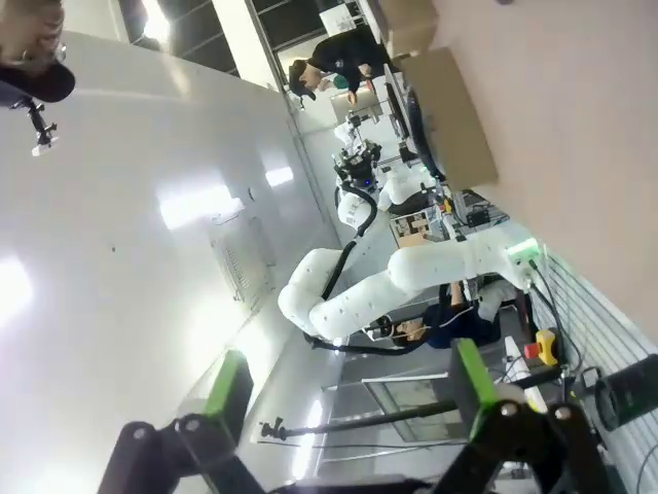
is the spot at pixel (99, 269) further away than 4 m from cam
No.
Tell me how far into the scene the spot at pixel (137, 387) sits, measured from the camera.
Roughly 1.83 m.
How far from the camera would you say the spot at pixel (401, 386) is?
Roughly 1.01 m.
Kindly provide the distance between the spot at pixel (314, 410) and the spot at pixel (137, 387).
Roughly 2.23 m.
Give me the depth of the spot at pixel (314, 410).
Roughly 3.66 m.
